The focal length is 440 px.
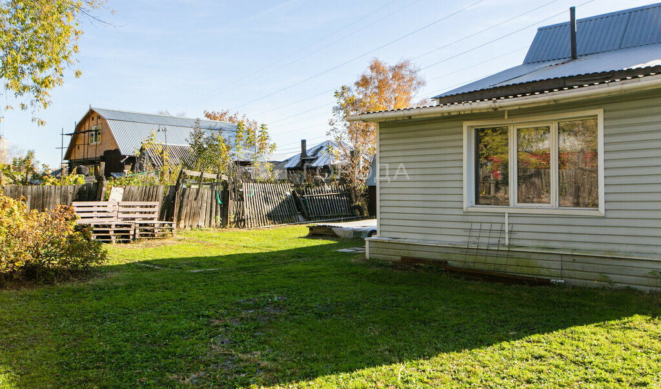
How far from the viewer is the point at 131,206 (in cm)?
1190

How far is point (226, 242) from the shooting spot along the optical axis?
37.8 feet

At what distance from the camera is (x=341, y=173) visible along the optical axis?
2333 cm

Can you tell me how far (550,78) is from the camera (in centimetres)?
802

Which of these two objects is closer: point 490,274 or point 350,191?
point 490,274

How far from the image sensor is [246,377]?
11.0 ft

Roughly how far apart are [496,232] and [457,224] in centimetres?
62

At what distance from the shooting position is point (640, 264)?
5801 mm

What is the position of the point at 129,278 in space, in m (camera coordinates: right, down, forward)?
(-3.09, 1.29, 6.84)

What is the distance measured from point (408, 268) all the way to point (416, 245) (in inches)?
16.6

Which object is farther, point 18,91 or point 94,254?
point 18,91

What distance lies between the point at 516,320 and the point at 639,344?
1.08m

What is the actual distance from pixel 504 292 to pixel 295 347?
3.36m

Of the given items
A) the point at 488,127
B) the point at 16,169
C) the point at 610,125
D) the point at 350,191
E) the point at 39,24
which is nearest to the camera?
the point at 610,125

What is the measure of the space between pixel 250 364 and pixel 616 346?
10.4 ft

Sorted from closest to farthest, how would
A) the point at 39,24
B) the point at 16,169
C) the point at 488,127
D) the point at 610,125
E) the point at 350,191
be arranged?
1. the point at 610,125
2. the point at 488,127
3. the point at 39,24
4. the point at 16,169
5. the point at 350,191

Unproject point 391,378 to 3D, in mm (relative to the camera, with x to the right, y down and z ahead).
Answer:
(453, 1367, 3305)

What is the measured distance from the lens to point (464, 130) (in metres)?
7.24

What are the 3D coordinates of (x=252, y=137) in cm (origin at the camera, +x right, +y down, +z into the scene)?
(-393, -285, 2231)

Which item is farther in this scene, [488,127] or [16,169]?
[16,169]

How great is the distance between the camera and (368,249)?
8.45 m

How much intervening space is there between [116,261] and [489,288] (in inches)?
260

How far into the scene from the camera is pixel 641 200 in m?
5.80
